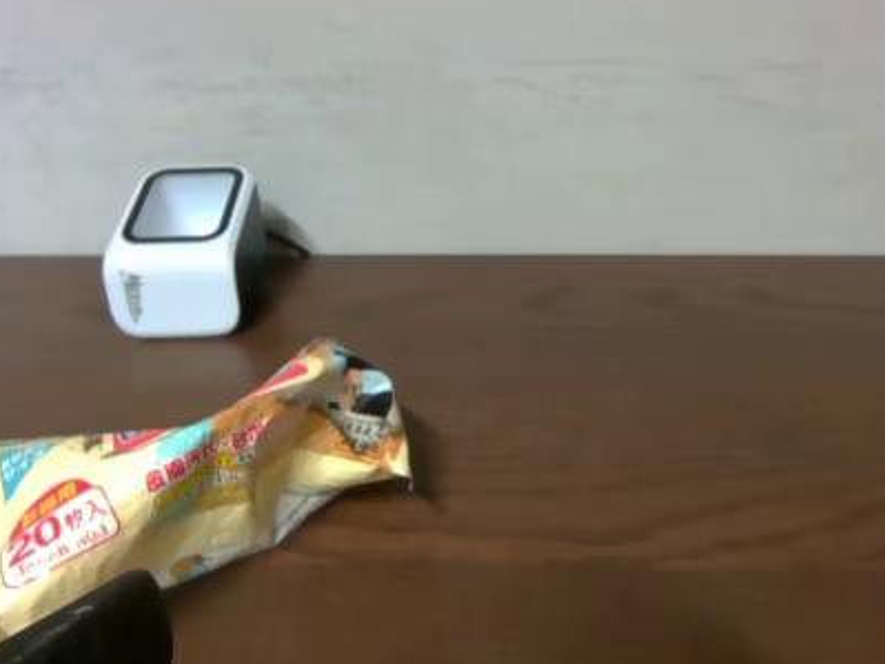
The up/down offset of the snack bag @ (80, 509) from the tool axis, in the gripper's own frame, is 8.1 cm down.
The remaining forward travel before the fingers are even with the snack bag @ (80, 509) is 13.5 cm.
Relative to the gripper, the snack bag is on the left.
